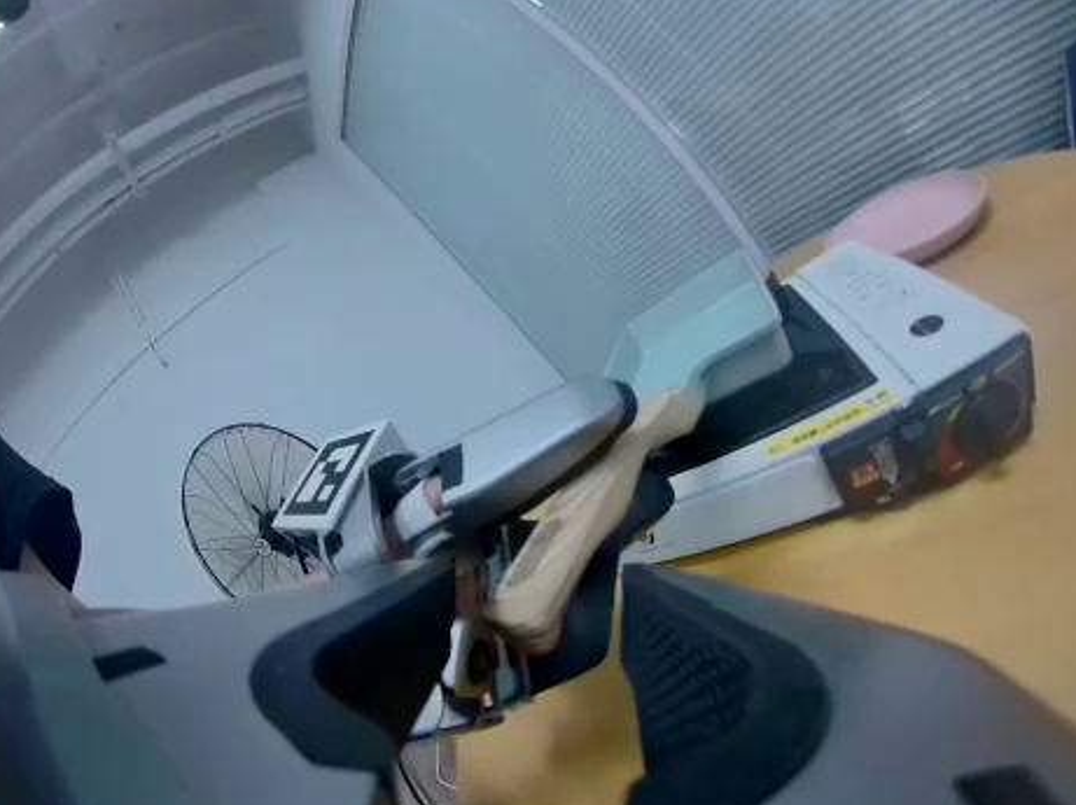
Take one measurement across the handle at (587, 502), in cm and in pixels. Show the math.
Actual span ≈ 2.2 cm
Edge pixels: (562, 487), (618, 522)
Apparent span = √((618 − 562)² + (522 − 487)²) = 66 px
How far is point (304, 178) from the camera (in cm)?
155.4
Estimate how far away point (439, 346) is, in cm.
157.4
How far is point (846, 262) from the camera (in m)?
0.259
